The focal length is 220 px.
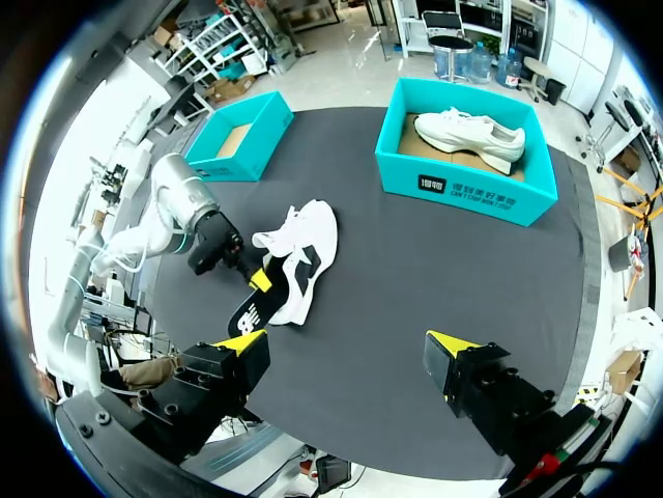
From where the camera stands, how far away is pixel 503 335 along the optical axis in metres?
0.35

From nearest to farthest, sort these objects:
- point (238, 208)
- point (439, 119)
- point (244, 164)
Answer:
point (439, 119)
point (244, 164)
point (238, 208)

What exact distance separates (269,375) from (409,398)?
1.101 ft

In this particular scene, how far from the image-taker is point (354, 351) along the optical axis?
427mm

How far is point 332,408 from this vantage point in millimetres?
404

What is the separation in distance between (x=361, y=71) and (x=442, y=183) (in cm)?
246.7

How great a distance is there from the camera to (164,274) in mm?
687

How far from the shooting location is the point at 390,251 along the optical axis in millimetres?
460

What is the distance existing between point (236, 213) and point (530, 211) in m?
0.79

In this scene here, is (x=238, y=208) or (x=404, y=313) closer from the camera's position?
(x=404, y=313)

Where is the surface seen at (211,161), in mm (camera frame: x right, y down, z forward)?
(-426, -294, 540)

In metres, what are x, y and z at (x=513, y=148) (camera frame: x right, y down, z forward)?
(0.376, -0.242, 0.345)

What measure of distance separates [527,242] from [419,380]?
0.39 metres

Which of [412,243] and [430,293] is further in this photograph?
[412,243]

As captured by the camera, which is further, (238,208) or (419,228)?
(238,208)

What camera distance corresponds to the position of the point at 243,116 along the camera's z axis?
69.1cm

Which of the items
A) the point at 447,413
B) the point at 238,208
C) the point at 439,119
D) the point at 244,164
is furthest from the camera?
the point at 238,208

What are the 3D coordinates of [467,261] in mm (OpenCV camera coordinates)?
(252, 14, 409)

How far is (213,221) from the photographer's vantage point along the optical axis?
356mm

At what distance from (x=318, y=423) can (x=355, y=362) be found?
19.4 cm

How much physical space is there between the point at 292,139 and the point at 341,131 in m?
0.17

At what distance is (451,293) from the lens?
0.40 metres

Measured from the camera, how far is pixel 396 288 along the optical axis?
1.435ft
